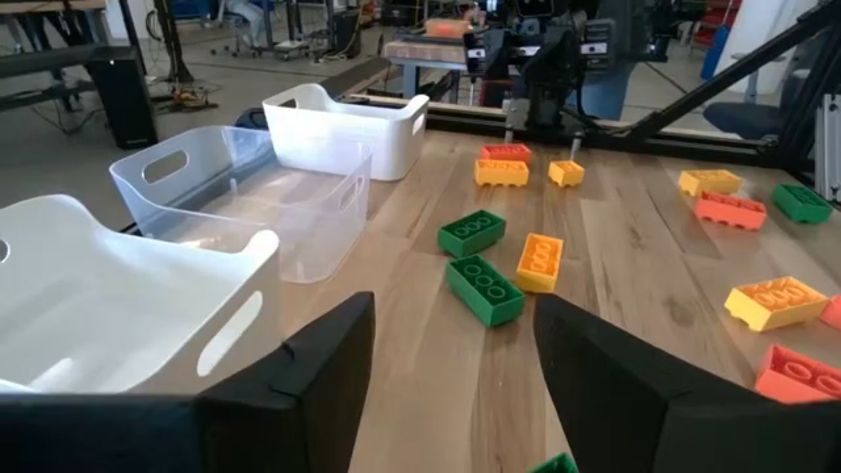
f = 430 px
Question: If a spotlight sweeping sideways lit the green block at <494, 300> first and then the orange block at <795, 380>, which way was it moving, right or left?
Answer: right

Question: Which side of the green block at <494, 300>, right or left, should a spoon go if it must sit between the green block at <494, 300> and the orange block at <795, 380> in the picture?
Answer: right

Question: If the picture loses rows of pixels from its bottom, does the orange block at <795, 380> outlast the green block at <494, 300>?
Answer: no

